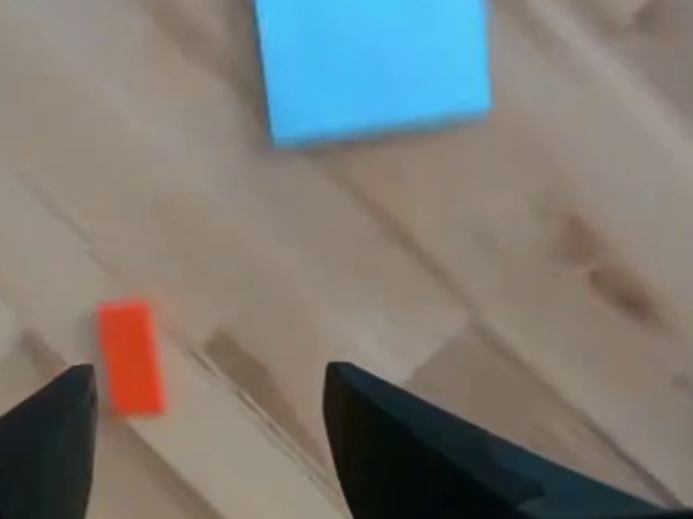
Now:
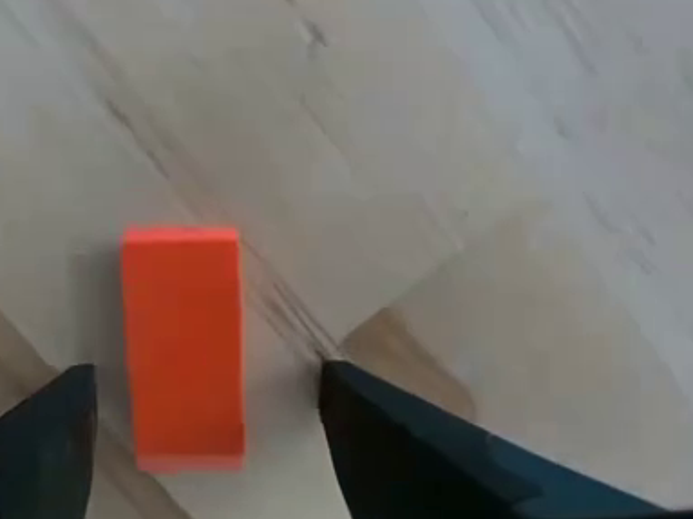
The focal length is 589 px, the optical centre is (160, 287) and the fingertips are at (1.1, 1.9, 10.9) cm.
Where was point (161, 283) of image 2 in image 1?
[115, 332]
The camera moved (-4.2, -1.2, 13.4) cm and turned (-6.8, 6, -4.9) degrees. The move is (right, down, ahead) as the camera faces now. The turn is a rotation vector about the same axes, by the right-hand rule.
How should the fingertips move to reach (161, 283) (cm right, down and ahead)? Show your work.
Same point in image 1: (115, 332)
Lens distortion: small
With the camera's turn undone = (115, 332) rotated by (6.8, -6, 4.9) degrees = (52, 255)
Parallax in x = 52 - 161 = -109 px
Pixels from centre = 52 - 160 = -108 px
Depth = (focal length × move right - pixels from centre × move ahead) / parallax = (589 × (-4.2) - (-108) × 13.4) / (-109) = (-2473.8 - (-1447.2)) / (-109) = -1026.6 / (-109) = 9.4 cm
Right of the camera = (x - centre x) × depth / focal length = (161 - 160) × 9.4 / 589 = 0.0 cm
Down from the camera = (y - centre y) × depth / focal length = (283 - 287) × 9.4 / 589 = -0.1 cm
From the fingertips = (right, down, depth) - fingertips = (0.0, -0.1, 9.4) - (1.1, 1.9, 10.9) = (-1.1, -2.0, -1.5) cm
If I closed now, would that point be between the fingertips? no
